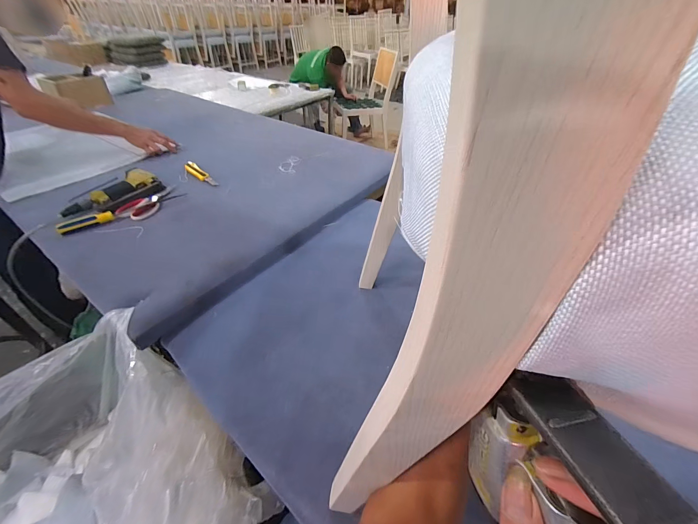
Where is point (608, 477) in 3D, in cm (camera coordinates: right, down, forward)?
(9.7, 8.0, 11.2)

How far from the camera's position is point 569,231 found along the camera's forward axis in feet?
0.299

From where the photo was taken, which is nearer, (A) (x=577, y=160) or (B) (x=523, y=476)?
(A) (x=577, y=160)

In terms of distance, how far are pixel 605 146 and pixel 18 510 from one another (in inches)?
42.65

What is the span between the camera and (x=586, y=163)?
0.256 feet

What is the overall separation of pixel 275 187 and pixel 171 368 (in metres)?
0.624

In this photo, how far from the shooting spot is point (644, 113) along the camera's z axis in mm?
69

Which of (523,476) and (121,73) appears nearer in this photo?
(523,476)

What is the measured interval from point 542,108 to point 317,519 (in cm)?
49.5

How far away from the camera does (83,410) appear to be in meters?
0.786

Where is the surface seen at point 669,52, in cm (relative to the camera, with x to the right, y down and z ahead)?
(6.6, -4.3, 6.2)

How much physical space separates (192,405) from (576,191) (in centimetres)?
68.3

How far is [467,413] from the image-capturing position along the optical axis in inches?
6.86

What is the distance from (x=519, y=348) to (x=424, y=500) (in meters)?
0.223

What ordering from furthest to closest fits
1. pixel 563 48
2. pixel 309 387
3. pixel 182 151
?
pixel 182 151
pixel 309 387
pixel 563 48

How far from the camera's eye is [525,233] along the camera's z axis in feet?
0.306

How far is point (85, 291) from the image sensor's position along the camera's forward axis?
0.691 metres

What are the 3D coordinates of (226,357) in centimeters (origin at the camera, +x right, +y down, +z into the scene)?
(-22.7, 17.8, 56.0)

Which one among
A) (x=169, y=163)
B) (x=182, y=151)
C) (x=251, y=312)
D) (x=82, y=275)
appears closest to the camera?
(x=251, y=312)

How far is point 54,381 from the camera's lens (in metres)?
0.665

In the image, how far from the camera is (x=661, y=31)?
2.36 inches

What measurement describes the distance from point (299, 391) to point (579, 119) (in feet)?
1.706

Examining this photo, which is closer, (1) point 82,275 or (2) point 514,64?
(2) point 514,64
